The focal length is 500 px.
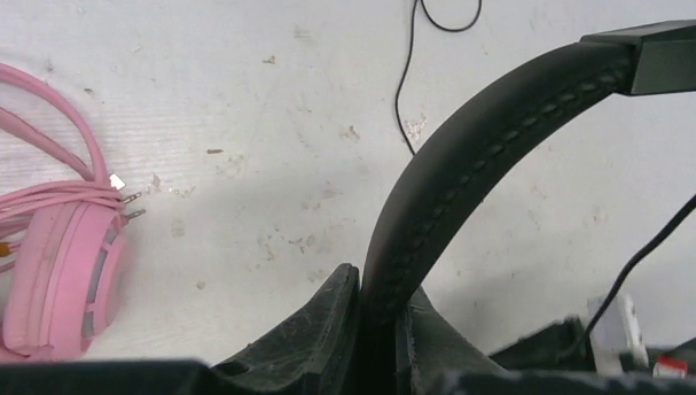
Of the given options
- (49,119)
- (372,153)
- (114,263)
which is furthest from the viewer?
(372,153)

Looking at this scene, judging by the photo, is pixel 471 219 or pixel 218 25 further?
pixel 471 219

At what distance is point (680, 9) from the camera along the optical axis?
0.670 m

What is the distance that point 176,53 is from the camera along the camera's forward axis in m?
0.410

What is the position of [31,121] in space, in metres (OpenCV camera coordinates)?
(-0.221, -0.053, 0.372)

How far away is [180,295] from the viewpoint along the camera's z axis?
0.411 metres

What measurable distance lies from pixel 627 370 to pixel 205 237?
334 mm

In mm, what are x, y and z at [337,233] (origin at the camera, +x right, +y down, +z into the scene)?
(-8, 34, 465)

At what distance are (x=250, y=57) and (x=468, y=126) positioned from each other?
367mm

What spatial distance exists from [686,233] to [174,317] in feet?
2.292

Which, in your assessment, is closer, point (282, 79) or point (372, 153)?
point (282, 79)

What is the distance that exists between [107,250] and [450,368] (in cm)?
28.9

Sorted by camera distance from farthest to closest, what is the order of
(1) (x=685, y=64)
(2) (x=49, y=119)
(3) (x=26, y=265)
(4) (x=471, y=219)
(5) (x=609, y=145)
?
(5) (x=609, y=145), (4) (x=471, y=219), (2) (x=49, y=119), (3) (x=26, y=265), (1) (x=685, y=64)

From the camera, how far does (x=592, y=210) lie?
1.977 ft

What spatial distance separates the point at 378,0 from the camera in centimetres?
48.2

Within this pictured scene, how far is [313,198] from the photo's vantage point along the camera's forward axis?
45.6cm

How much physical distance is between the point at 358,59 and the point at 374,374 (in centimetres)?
40.3

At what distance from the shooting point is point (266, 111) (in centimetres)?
43.9

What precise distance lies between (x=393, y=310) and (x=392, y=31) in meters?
0.428

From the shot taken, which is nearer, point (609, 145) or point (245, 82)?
point (245, 82)

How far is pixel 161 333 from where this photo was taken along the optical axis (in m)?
0.404

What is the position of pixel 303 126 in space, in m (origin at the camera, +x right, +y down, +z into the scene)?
(-0.038, -0.062, 0.452)

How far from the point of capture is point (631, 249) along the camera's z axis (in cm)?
63.4
